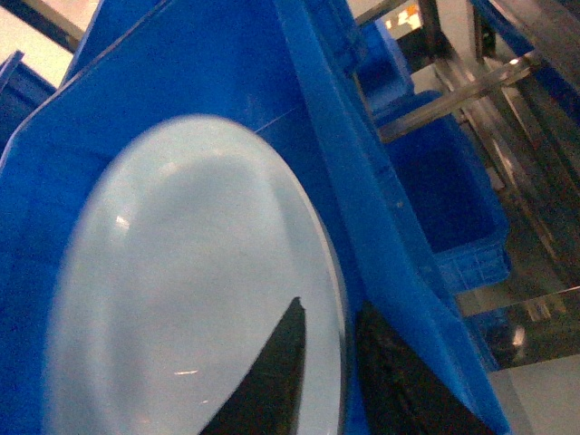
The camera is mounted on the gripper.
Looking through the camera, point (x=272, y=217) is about 147 mm away.
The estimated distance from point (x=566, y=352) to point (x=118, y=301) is 272 mm.
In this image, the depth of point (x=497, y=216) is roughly 528 mm.
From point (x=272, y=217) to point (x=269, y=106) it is 266 mm.
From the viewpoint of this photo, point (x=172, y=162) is 189 mm away.
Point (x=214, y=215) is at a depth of 170 mm.
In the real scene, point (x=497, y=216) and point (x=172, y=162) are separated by 495 mm, point to point.
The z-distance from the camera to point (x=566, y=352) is 223 mm.
